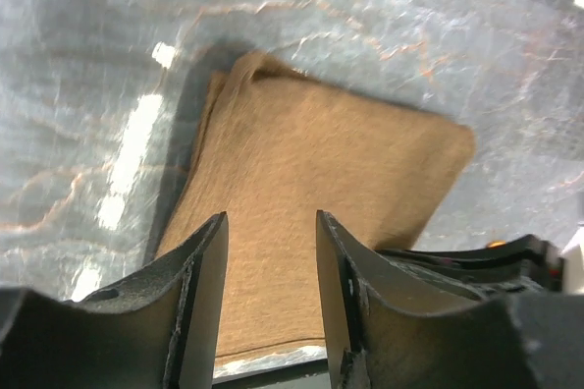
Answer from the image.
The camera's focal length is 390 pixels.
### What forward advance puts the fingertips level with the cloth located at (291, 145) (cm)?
8.3

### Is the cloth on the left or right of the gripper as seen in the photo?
right

